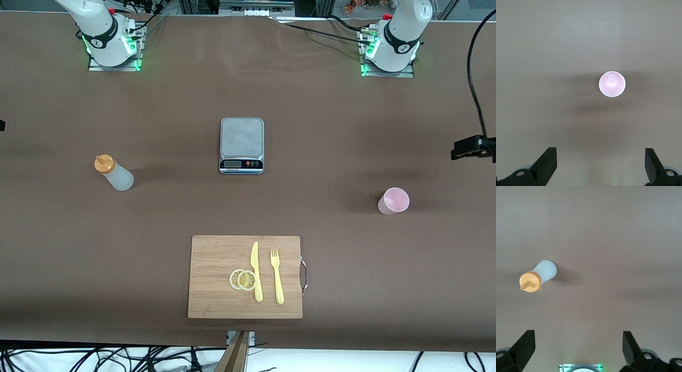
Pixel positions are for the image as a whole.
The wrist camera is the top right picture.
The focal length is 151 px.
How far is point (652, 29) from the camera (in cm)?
47.5
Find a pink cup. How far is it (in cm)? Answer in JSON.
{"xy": [612, 83], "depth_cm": 51.3}
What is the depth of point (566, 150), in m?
0.583
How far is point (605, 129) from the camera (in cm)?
56.7
